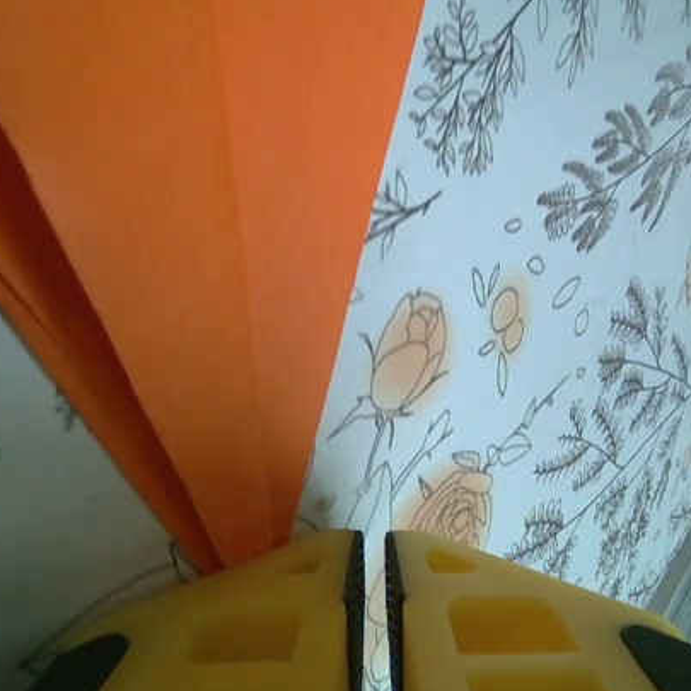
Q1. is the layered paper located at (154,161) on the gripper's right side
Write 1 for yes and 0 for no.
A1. 0

